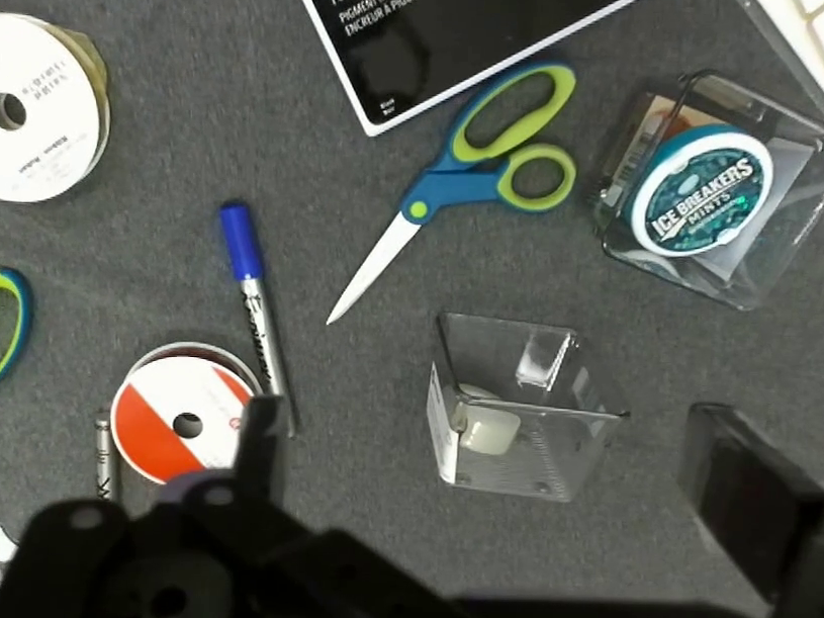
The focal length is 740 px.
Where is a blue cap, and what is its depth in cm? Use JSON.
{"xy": [236, 216], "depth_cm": 44.4}
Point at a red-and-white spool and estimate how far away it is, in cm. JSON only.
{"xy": [190, 383], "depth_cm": 47.7}
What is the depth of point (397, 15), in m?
0.40
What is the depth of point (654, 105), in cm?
41.6
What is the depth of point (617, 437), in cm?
53.4
